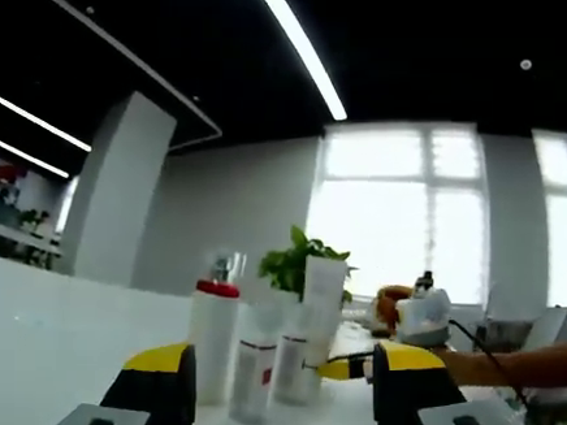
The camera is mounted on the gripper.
Q1. If I'm looking through this camera, how far away is the spot at 477,144?
A1. 2.21m from the camera.

Q2. depth of the spot at 390,229
A2. 2.34m, roughly.

Q3. how much behind the spot at 327,329 is the spot at 137,211
A3. About 2.35m further away.

Q4. Quick one: the spot at 118,320 nearer the lens than the spot at 82,138? Reply YES or NO.
A4. YES.

Q5. Estimate how far from the lens the spot at 468,294 is.
A5. Maybe 1.86m.

